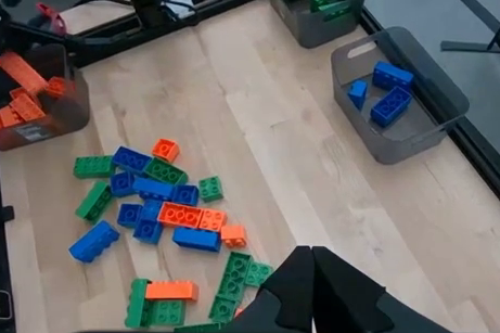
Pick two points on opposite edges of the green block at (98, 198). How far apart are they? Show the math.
Actual size ≈ 6.2 cm
Edge pixels: (84, 218), (108, 185)
Apparent size = √((108 - 84)² + (218 - 185)²) = 41 px
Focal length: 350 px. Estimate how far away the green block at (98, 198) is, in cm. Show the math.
Distance from the camera = focal length × actual size / apparent size = 350 × 6.2 / 41 = 52.9 cm
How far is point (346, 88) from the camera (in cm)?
60.9
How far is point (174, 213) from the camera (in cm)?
52.7
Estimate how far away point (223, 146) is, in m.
0.596
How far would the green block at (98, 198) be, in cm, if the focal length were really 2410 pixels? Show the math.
Distance from the camera = focal length × actual size / apparent size = 2410 × 6.2 / 41 = 364.4 cm
